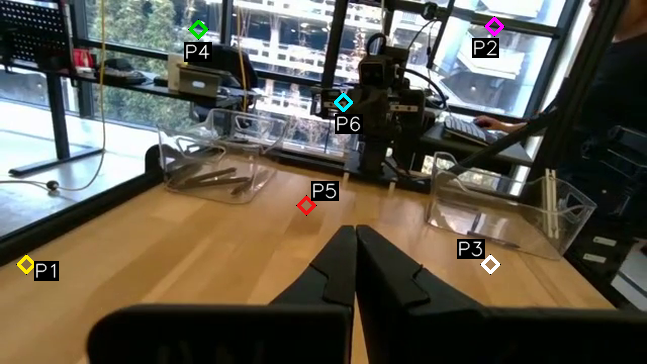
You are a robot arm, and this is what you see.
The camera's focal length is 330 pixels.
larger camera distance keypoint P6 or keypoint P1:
Keypoint P6.
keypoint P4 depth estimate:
327 centimetres.
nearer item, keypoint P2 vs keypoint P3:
Keypoint P3.
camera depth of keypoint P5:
59 centimetres.
